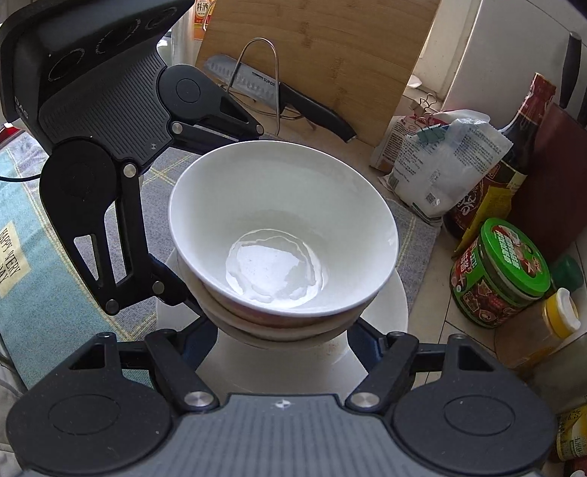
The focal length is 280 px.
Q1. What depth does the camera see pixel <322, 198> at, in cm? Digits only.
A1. 15.8

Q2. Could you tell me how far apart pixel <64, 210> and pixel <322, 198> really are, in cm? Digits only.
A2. 13.6

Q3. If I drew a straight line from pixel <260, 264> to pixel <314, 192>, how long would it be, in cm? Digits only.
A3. 5.1

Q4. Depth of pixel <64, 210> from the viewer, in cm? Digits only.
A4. 9.8

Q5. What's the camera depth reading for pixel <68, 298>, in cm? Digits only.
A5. 19.6

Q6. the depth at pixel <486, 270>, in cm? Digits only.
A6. 22.3

